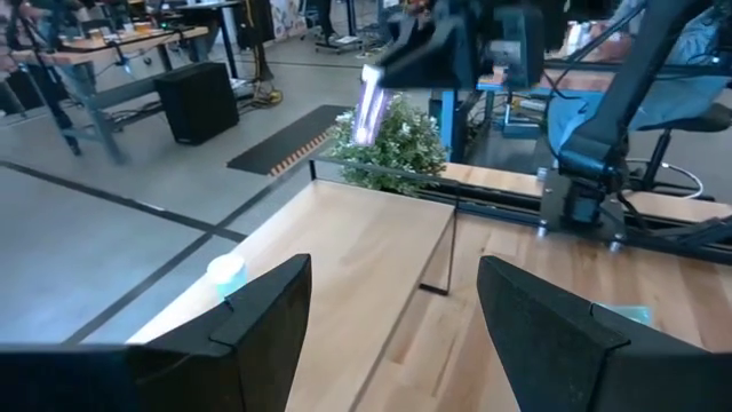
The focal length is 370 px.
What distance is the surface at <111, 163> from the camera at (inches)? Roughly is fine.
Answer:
About 117in.
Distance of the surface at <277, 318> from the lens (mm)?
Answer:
It's roughly 75mm from the lens.
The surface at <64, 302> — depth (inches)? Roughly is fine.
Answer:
I'd estimate 66in.
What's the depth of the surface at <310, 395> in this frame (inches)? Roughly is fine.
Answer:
It's 10in away.
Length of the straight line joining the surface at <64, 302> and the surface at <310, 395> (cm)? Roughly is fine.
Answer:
My estimate is 199cm.
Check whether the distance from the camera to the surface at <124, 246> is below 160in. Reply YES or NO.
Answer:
YES
